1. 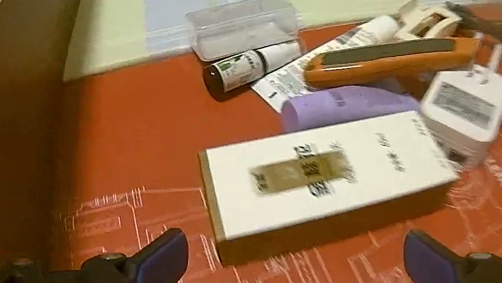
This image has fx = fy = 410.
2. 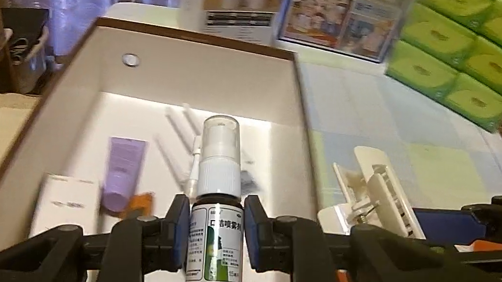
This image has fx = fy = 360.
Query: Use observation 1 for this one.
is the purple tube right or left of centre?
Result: right
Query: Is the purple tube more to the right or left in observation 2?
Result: left
